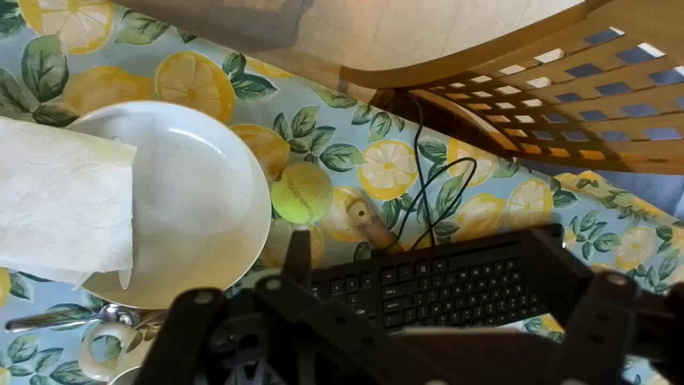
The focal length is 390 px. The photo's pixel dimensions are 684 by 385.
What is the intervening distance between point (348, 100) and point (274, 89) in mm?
85

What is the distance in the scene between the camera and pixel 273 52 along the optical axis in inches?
43.31

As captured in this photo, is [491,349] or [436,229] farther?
[436,229]

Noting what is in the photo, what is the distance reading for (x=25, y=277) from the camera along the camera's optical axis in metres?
0.398

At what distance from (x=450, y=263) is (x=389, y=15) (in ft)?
2.949

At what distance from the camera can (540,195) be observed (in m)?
0.551

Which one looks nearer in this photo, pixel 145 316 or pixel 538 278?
pixel 538 278

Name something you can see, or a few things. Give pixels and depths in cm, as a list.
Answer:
- wide key [398,290]: 49.0 cm
- paper napkin [64,198]: 33.2 cm
- white plate [203,176]: 41.7 cm
- tennis ball [302,192]: 45.7 cm
- keyboard [454,291]: 51.7 cm

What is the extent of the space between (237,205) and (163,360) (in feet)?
1.174

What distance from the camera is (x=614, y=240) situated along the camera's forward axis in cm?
60.7

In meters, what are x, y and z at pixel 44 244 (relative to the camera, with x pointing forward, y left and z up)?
(0.335, 0.255, -0.043)

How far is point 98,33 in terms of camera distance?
36.4 cm

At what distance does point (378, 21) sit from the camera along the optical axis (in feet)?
3.789

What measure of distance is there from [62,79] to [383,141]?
33.0 centimetres

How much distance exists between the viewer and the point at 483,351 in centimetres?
8.9

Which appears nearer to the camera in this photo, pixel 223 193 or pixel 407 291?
pixel 223 193

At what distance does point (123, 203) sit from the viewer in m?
0.346

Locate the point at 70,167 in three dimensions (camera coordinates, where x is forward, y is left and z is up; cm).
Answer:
(32.8, 22.8, 2.3)
